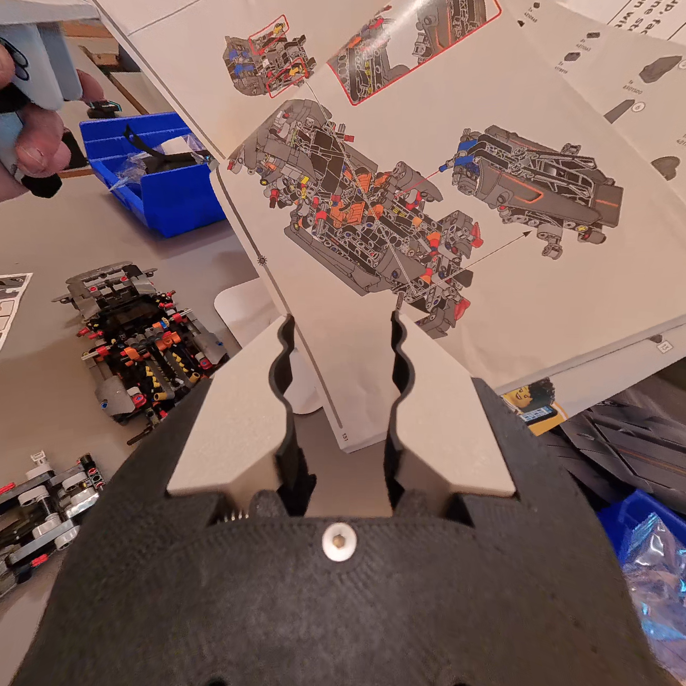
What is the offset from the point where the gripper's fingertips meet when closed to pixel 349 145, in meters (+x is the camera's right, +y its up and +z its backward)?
(0.003, 0.103, -0.019)

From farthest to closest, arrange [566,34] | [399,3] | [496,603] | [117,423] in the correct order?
[117,423], [399,3], [566,34], [496,603]

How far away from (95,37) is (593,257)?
1958mm

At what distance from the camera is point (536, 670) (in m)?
0.04

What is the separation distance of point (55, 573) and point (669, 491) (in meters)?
0.45

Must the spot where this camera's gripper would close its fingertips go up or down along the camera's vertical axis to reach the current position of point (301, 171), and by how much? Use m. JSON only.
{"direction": "up", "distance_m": 0.090}

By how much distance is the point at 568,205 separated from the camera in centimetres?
13.8

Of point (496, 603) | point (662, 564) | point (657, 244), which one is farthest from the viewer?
point (662, 564)

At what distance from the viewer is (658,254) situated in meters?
0.12

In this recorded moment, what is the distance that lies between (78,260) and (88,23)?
154.4 cm

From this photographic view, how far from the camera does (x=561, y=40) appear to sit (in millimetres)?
148

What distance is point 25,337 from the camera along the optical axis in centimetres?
33.5

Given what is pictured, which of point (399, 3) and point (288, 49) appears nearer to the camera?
point (399, 3)

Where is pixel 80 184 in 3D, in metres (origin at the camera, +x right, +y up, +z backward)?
(-0.487, 0.294, -0.535)

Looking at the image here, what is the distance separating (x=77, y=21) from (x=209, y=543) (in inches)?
79.56

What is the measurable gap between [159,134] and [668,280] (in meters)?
0.72

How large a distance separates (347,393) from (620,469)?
0.22 m

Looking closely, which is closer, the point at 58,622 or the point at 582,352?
the point at 58,622

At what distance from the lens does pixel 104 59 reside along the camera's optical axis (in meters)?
1.06

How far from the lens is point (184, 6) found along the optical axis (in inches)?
7.99

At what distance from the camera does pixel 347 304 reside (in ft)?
0.58

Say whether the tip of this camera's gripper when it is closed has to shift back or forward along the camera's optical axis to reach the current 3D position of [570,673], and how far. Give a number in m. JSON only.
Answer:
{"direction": "back", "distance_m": 0.115}

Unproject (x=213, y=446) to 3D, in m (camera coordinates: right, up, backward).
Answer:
(-0.031, -0.025, -0.070)

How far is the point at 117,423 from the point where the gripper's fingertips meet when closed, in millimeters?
285

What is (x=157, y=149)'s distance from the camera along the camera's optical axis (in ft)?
1.71

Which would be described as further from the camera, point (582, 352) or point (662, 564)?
point (662, 564)

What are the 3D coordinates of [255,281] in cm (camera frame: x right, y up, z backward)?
(-13.3, 9.3, -43.7)
